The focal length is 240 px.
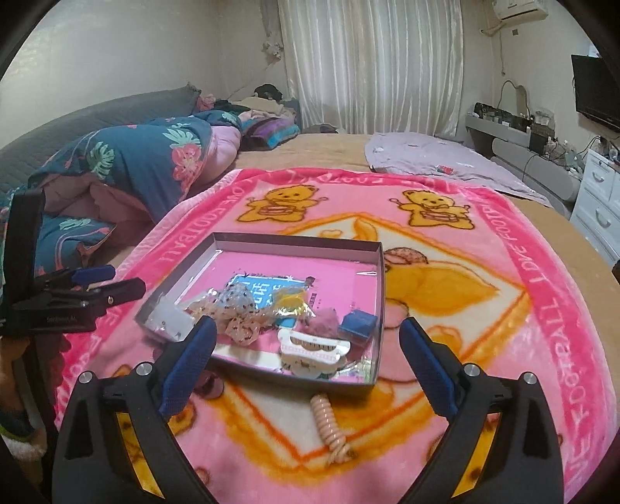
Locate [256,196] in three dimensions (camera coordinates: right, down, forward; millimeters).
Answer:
(-143, -164, 642)

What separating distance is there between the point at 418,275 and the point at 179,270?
37.7cm

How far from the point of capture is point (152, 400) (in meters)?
0.05

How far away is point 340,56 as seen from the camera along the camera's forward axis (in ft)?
6.21

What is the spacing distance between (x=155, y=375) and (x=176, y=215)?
572 millimetres

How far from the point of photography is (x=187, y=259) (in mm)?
362

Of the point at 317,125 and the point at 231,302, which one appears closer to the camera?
the point at 231,302

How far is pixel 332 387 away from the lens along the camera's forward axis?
0.19 m

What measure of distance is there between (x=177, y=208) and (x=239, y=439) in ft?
1.83

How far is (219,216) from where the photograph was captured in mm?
557

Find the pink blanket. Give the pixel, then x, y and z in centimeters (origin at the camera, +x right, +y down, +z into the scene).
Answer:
[484, 310], at (24.9, 7.8, 26.0)

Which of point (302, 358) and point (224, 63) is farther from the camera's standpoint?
point (224, 63)

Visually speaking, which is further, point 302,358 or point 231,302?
point 231,302

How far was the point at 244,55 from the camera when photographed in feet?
6.57

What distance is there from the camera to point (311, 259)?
38.8 cm

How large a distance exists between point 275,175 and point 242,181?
10.3 centimetres

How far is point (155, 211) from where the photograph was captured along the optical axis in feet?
1.65

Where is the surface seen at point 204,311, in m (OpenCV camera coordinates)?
(-0.130, 0.070, 0.273)
